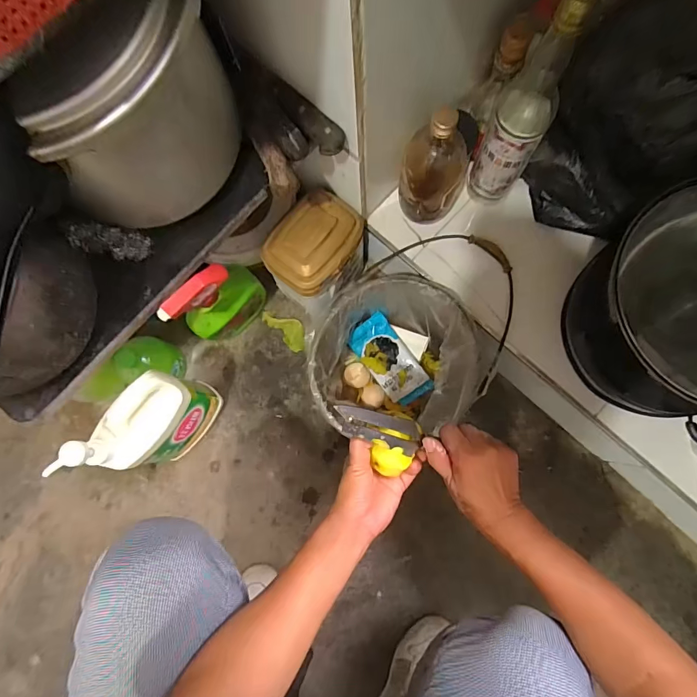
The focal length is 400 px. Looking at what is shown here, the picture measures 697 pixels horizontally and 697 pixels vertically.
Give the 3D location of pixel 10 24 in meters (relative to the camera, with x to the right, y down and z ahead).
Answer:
(-0.147, -0.141, 0.193)

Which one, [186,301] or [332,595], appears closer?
[332,595]

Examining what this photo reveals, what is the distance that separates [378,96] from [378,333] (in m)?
0.342

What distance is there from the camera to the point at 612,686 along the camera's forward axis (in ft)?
0.960

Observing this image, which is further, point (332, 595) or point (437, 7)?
point (437, 7)

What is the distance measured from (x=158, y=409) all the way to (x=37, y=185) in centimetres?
30.1

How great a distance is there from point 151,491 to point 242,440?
0.578ft

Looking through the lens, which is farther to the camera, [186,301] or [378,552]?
[378,552]

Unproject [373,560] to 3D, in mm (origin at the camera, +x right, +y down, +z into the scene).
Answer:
(43, 363, 659)

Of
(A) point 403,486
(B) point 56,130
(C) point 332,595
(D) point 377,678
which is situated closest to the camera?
(B) point 56,130

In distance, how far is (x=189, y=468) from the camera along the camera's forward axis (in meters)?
0.703

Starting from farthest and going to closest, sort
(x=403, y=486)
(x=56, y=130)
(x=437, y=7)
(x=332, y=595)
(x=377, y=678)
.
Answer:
1. (x=377, y=678)
2. (x=437, y=7)
3. (x=403, y=486)
4. (x=332, y=595)
5. (x=56, y=130)

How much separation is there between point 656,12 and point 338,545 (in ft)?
1.981

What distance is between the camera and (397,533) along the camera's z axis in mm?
668

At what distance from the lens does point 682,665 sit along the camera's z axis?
0.911ft

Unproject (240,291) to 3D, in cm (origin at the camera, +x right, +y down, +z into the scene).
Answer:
(-15.7, -8.2, 60.0)

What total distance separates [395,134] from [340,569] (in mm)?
582

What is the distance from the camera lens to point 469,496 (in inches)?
15.49

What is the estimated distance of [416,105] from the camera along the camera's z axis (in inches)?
22.77

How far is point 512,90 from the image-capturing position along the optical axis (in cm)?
47.2

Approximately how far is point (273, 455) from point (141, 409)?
24.4cm

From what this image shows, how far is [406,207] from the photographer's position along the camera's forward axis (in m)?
0.584

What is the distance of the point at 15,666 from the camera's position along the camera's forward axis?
0.647 meters
